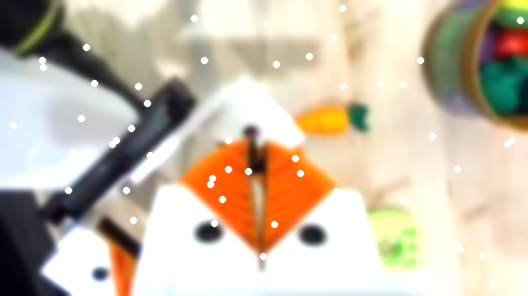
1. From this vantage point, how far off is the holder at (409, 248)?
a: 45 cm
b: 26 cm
a: 45 cm
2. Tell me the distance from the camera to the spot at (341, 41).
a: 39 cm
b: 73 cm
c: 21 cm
a: 39 cm
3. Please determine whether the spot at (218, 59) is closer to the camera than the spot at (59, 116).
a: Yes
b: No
b: No
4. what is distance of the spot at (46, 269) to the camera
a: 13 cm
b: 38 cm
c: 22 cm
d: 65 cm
c: 22 cm
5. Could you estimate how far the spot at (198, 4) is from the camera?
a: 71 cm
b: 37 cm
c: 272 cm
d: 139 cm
b: 37 cm
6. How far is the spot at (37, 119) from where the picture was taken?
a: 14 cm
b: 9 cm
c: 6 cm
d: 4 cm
a: 14 cm
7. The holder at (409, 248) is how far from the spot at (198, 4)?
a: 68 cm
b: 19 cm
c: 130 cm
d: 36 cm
d: 36 cm
